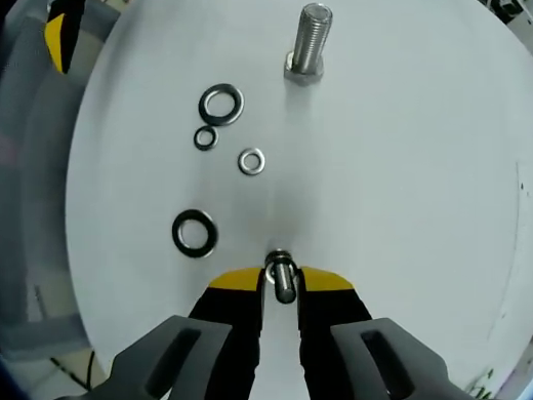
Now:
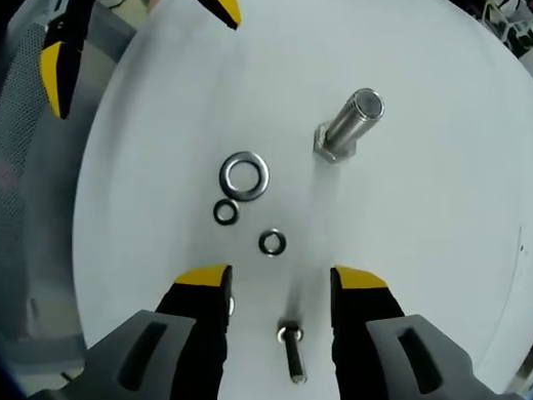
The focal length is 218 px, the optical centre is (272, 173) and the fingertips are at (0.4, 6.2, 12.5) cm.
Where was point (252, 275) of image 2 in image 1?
[234, 198]
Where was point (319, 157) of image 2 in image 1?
[290, 82]
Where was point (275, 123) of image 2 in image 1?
[248, 60]
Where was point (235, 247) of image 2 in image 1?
[215, 171]
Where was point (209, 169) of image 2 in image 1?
[190, 103]
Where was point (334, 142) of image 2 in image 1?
[301, 62]
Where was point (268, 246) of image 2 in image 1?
[247, 165]
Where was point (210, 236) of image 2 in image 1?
[191, 162]
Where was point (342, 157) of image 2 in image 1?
[312, 78]
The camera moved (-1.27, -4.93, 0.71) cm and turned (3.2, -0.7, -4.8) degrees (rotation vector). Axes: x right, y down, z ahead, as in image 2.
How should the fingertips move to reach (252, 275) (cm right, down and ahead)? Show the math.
Same point in image 1: (234, 198)
Lens distortion: too large to triangulate
Depth ≈ 14.4 cm
Right of the camera ≈ -1.4 cm
Down from the camera ≈ 7.3 cm
From the fingertips = (right, down, depth) - fingertips = (-1.4, 7.3, 14.4) - (0.4, 6.2, 12.5) = (-1.8, 1.1, 1.9) cm
If I closed now, would that point be between the fingertips? no
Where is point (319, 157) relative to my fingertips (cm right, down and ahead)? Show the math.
Same point in image 1: (290, 82)
Lens distortion: too large to triangulate
Depth ≈ 15.9 cm
Right of the camera = (x - centre x) · depth / focal length = (319 - 272) · 15.9 / 218 = 3.4 cm
Down from the camera = (y - centre y) · depth / focal length = (157 - 173) · 15.9 / 218 = -1.2 cm
From the fingertips = (right, down, depth) - fingertips = (3.4, -1.2, 15.9) - (0.4, 6.2, 12.5) = (3.0, -7.4, 3.4) cm
If I closed now, would that point be between the fingertips? no
